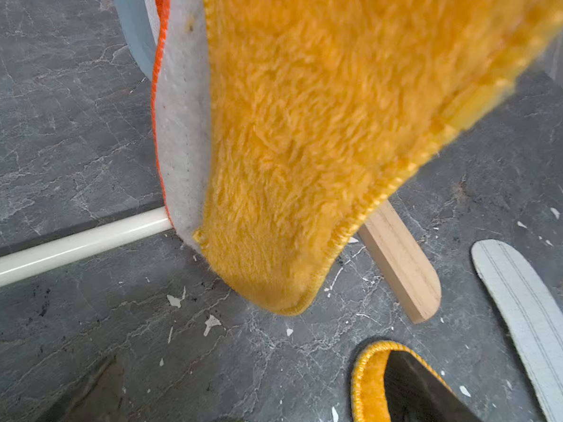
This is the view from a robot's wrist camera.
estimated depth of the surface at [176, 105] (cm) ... 11.9
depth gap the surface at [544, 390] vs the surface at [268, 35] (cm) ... 13.7
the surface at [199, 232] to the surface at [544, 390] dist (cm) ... 22.6
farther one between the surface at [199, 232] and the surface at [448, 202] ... surface at [448, 202]
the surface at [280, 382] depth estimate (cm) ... 17.4
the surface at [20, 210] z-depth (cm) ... 17.8
